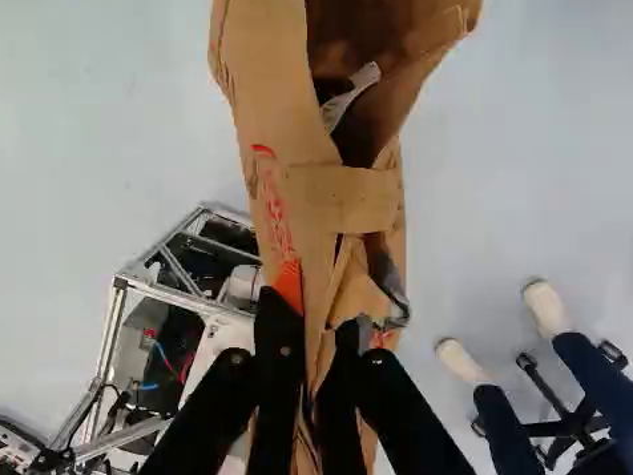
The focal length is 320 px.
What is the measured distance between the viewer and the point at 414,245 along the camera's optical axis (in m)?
1.161

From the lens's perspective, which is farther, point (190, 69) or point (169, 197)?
point (169, 197)

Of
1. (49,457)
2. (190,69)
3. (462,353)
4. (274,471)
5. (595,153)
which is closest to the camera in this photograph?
(274,471)

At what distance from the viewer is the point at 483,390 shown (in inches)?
47.48

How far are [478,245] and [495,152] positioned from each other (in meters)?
0.333

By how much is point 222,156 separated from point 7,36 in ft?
2.400

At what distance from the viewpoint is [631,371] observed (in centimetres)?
141.3

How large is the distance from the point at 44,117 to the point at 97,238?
0.429 m

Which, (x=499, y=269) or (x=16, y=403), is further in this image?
(x=16, y=403)

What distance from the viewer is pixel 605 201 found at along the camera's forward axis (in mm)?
1127

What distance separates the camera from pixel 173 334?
713 mm

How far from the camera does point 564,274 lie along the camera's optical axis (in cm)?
122.8

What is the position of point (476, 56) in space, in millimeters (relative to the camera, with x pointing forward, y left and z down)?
(943, -485, -547)

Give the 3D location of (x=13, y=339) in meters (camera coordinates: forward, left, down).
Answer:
(1.268, 1.253, 0.426)

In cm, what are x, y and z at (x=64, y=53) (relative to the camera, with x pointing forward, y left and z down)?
(90.0, 76.6, -55.8)

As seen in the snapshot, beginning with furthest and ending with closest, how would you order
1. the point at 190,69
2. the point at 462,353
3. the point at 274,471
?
the point at 462,353
the point at 190,69
the point at 274,471

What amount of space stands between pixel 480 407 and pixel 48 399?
1.804 meters

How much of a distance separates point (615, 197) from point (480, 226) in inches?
18.70

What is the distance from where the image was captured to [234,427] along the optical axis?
13.2 centimetres

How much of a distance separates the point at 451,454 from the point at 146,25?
3.855 ft

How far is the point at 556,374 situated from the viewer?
139.9 centimetres

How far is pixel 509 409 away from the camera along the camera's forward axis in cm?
113.4

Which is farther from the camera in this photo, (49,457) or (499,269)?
(499,269)
